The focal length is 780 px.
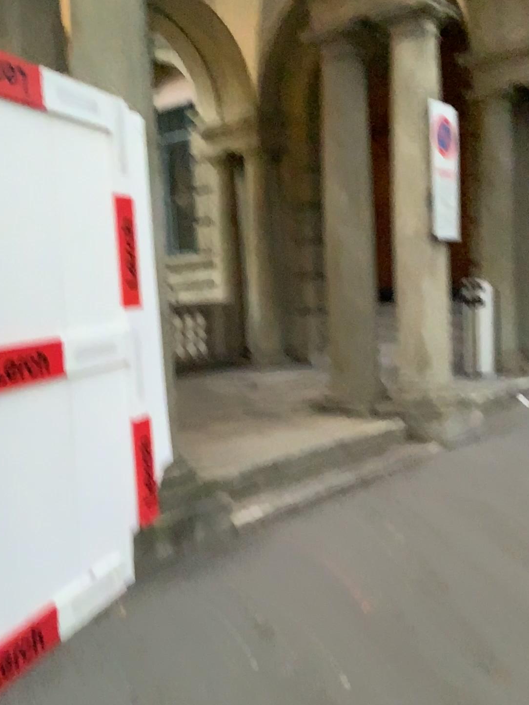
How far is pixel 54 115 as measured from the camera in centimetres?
289

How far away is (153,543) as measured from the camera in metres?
3.69

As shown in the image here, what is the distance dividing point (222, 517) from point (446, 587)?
48.2 inches

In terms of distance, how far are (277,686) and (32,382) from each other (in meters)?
1.34

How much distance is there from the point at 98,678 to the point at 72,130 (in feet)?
6.63

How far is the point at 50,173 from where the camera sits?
2.90 meters

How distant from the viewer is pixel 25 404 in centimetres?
274

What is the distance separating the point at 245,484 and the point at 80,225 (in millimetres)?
2090

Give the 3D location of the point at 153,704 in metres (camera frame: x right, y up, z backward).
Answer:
(-0.36, -1.14, -2.53)

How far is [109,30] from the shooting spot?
3.78 metres

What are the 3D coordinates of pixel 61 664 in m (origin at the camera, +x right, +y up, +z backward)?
(-0.73, -1.12, -2.82)

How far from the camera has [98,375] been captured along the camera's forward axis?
3.21m

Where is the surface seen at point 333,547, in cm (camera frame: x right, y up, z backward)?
(35, -99, -396)

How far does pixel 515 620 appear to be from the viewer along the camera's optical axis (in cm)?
303

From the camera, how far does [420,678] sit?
2613 millimetres

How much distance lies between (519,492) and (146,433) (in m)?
2.49

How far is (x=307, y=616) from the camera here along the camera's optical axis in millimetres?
3144
